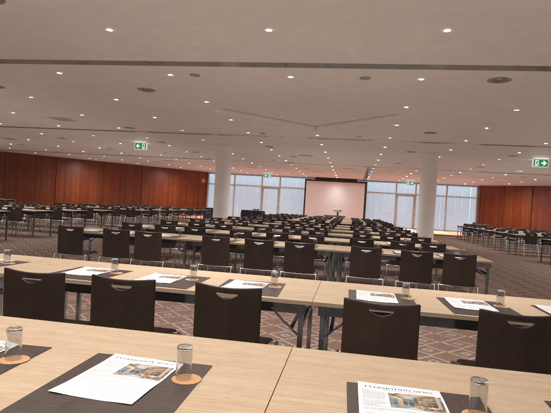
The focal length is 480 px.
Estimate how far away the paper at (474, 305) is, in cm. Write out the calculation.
Opposite edges: (444, 297), (498, 310)
Physical span ≈ 39.4 cm
Span in the image = √((498 − 444)² + (310 − 297)²) = 56 px
Depth = focal length × physical span / span in the image = 480 × 39.4 / 56 = 337.7 cm
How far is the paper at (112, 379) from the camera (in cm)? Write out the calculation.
Opposite edges: (48, 391), (176, 363)
Physical span ≈ 44.8 cm
Span in the image = √((176 − 48)² + (391 − 363)²) = 131 px
Depth = focal length × physical span / span in the image = 480 × 44.8 / 131 = 164.2 cm
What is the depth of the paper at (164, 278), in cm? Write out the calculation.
Opposite edges: (135, 279), (186, 276)
Physical span ≈ 39.9 cm
Span in the image = √((186 − 135)² + (279 − 276)²) = 51 px
Depth = focal length × physical span / span in the image = 480 × 39.9 / 51 = 375.5 cm
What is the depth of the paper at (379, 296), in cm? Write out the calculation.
Opposite edges: (356, 294), (396, 298)
Physical span ≈ 29.5 cm
Span in the image = √((396 − 356)² + (298 − 294)²) = 40 px
Depth = focal length × physical span / span in the image = 480 × 29.5 / 40 = 354.0 cm
